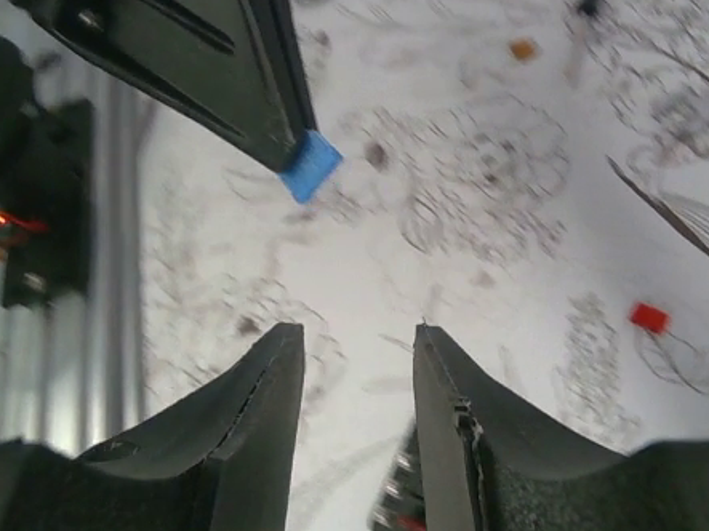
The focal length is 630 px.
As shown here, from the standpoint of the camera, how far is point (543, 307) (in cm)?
36.8

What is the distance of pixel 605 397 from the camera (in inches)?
13.15

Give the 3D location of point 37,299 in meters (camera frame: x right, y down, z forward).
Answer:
(-0.228, 0.025, 0.455)

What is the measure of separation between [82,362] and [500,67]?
367 mm

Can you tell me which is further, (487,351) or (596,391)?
(487,351)

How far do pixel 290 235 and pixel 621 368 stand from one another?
0.750ft

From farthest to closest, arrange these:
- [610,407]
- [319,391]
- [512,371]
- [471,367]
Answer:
[319,391]
[512,371]
[610,407]
[471,367]

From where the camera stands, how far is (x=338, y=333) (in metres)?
0.393

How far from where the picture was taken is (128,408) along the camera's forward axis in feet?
1.332

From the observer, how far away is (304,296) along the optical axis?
0.413m

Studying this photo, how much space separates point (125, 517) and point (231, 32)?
156mm

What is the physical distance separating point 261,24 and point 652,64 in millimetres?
360

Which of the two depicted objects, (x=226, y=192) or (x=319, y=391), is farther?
(x=226, y=192)

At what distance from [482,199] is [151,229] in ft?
0.806

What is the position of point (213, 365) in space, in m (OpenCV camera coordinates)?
(-0.090, 0.064, 0.404)

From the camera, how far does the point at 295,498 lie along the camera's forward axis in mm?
349

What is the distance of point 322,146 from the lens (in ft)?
0.595

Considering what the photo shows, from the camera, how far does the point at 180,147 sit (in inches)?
20.17

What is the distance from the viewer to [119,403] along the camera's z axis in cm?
40.8

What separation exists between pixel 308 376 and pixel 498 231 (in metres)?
0.151

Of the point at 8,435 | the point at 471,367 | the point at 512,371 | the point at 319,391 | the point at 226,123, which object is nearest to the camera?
the point at 471,367

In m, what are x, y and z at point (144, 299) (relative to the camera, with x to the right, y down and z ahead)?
(-0.147, 0.024, 0.444)

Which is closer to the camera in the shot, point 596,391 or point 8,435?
point 596,391
